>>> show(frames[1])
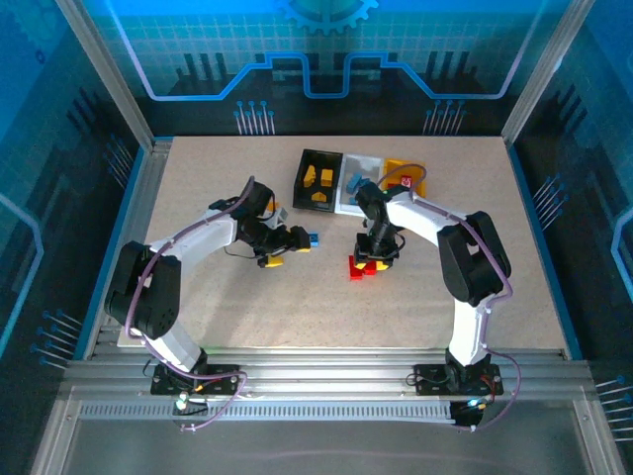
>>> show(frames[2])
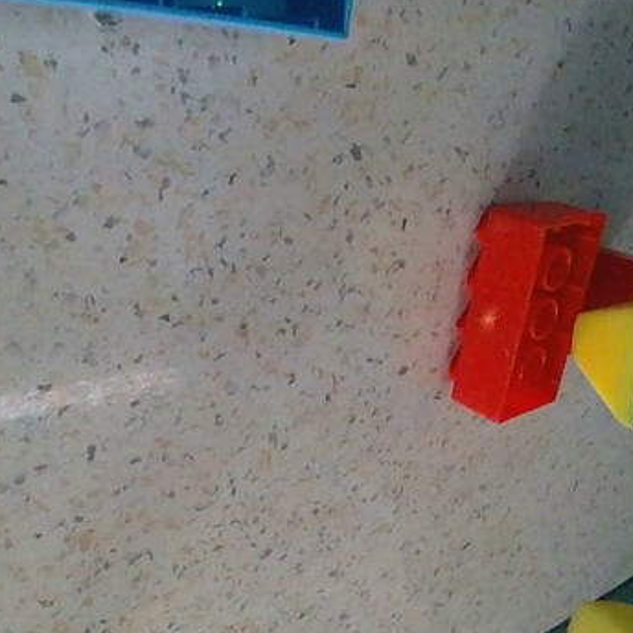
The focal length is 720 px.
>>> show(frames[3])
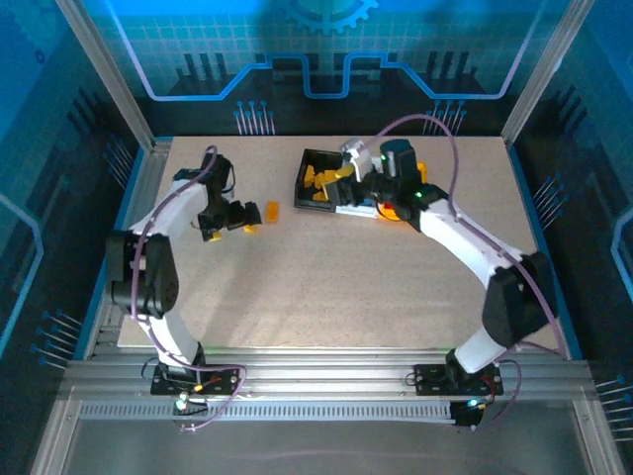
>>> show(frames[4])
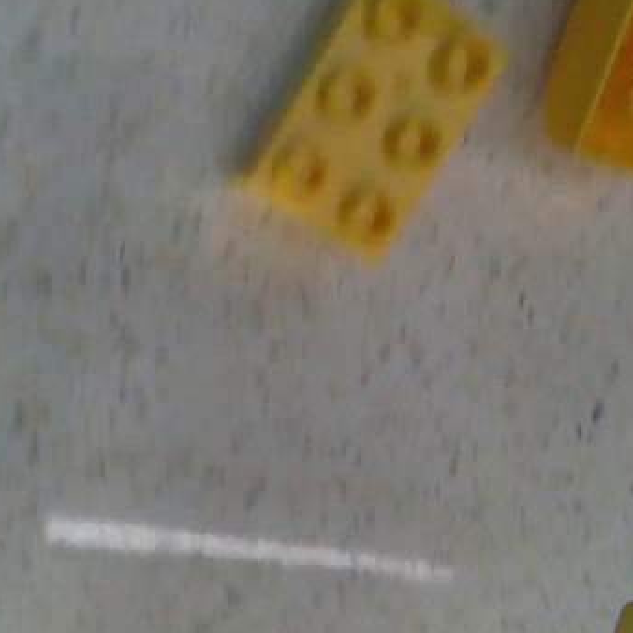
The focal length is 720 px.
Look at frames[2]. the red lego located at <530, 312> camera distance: 208 millimeters
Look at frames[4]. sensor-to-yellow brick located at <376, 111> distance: 134 millimeters
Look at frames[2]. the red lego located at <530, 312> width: 33 millimeters
